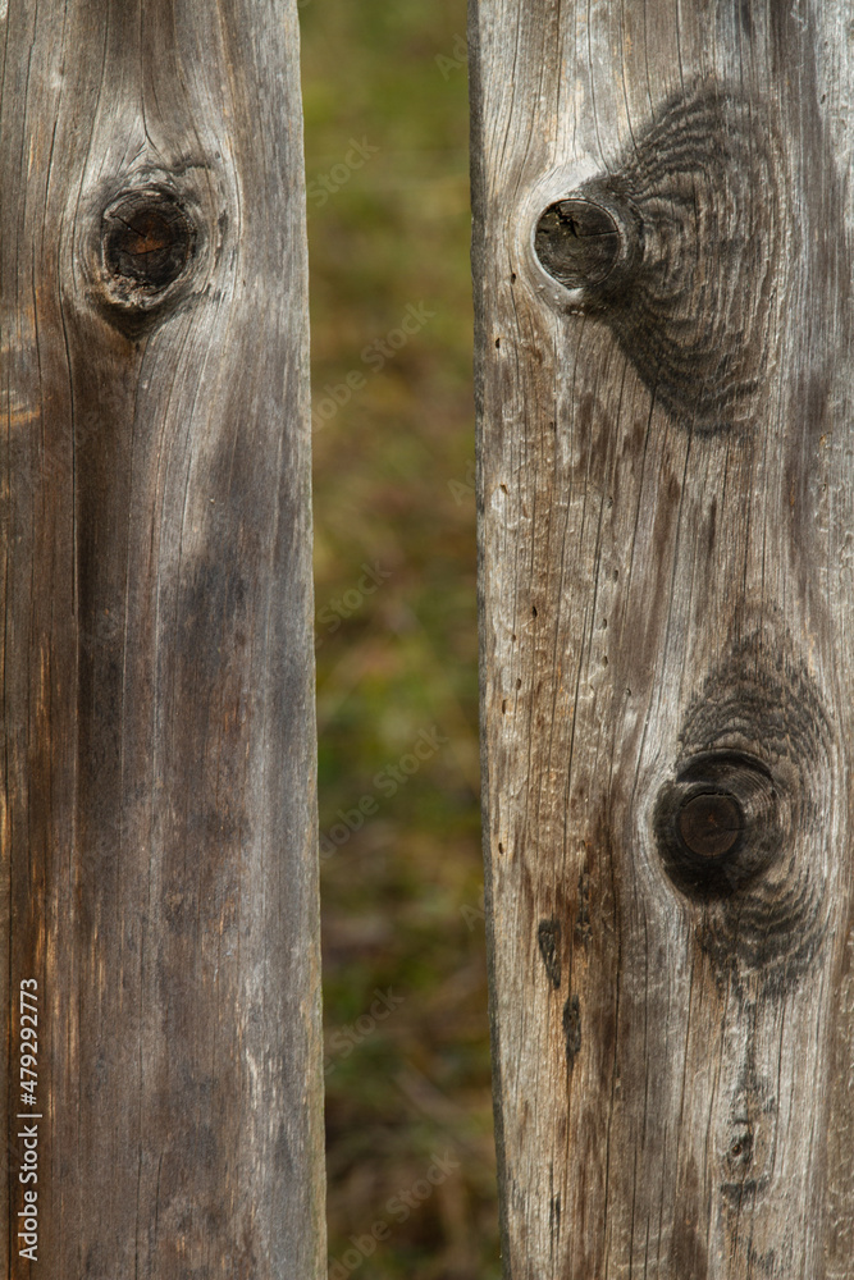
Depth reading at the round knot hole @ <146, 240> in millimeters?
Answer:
415 millimeters
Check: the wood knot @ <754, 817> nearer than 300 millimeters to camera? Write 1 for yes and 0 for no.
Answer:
0
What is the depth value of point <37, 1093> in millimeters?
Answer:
433 millimeters
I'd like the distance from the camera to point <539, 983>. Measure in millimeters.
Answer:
436 millimeters
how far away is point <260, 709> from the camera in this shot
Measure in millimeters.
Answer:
435 millimeters
